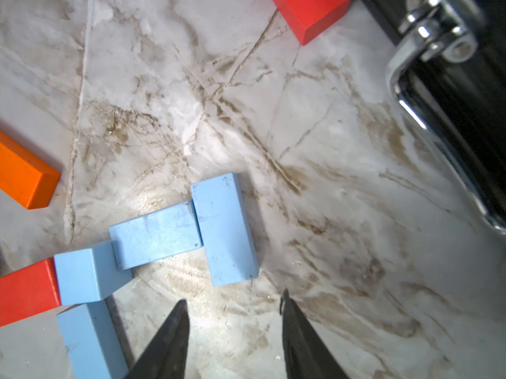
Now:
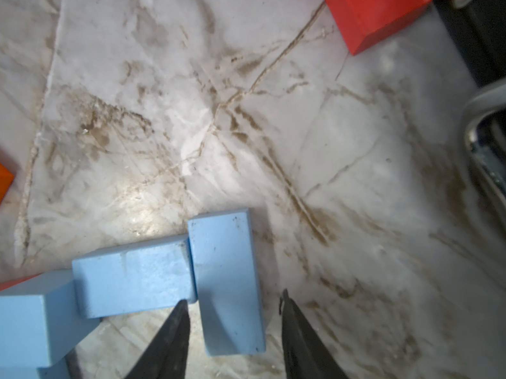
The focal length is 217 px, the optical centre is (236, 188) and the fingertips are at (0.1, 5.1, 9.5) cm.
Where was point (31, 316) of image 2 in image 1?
[85, 264]
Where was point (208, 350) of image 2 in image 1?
[214, 282]
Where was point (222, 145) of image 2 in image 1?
[212, 128]
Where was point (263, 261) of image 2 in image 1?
[251, 214]
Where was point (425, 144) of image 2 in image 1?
[367, 105]
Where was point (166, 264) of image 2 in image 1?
[177, 220]
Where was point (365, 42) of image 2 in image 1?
[308, 34]
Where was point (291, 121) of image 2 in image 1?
[262, 102]
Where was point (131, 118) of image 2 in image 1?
[143, 118]
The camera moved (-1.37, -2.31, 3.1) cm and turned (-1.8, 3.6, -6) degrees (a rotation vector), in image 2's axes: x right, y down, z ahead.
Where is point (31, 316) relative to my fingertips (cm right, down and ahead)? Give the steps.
Match in image 1: (85, 264)
Lens distortion: small
Corrected for the turn = (85, 264) rotated by (1.8, -3.6, 6) degrees = (58, 242)
Disparity in y = 242 - 316 = -74 px
Pixels from centre = 242 - 188 = 54 px
Depth = (focal length · move down - pixels from centre · move ahead) / disparity = (217 · (-2.31) - 54 · 3.1) / (-74) = (-501.27 - 167.4) / (-74) = -668.67 / (-74) = 9.0 cm
Right of the camera ≈ -8.6 cm
Down from the camera ≈ 5.0 cm
Offset = (right, down, depth) - fingertips = (-8.6, 5.0, 9.0) - (0.1, 5.1, 9.5) = (-8.7, -0.1, -0.5) cm
Between the fingers? no
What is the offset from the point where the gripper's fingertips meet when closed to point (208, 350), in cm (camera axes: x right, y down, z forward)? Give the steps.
Match in image 1: (214, 282)
Lens distortion: small
Corrected for the turn = (214, 282) rotated by (1.8, -3.6, 6) degrees = (191, 271)
Disparity in y = 271 - 350 = -79 px
Pixels from centre = 271 - 188 = 83 px
Depth = (focal length · move down - pixels from centre · move ahead) / disparity = (217 · (-2.31) - 83 · 3.1) / (-79) = (-501.27 - 257.3) / (-79) = -758.57 / (-79) = 9.6 cm
Right of the camera ≈ -1.3 cm
Down from the camera ≈ 6.7 cm
Offset = (right, down, depth) - fingertips = (-1.3, 6.7, 9.6) - (0.1, 5.1, 9.5) = (-1.4, 1.6, 0.1) cm
Between the fingers? maybe
